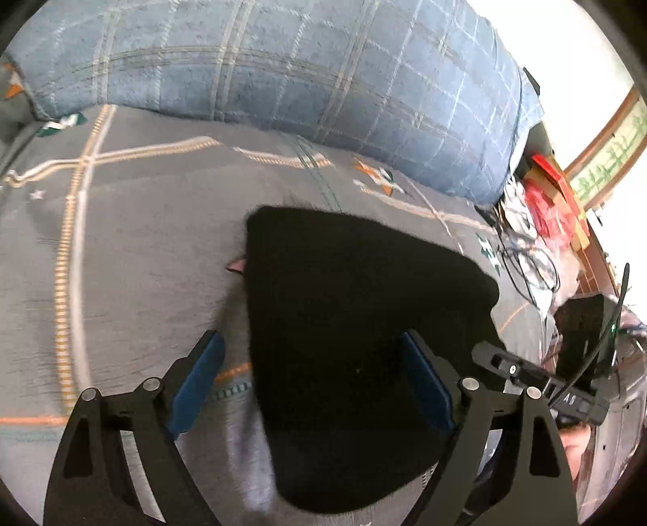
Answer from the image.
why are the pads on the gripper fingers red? They aren't red, the pads on the gripper fingers are blue.
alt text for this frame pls Wrist-camera view of an open gripper over a folded dark cloth on a bed.
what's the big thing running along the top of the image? It's a pillow in a blue plaid, denim-look cover.
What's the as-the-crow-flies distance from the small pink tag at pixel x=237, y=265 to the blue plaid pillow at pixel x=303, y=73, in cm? 26.3 centimeters
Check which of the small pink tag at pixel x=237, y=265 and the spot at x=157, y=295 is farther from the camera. the small pink tag at pixel x=237, y=265
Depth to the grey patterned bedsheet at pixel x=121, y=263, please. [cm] 11.7 centimeters
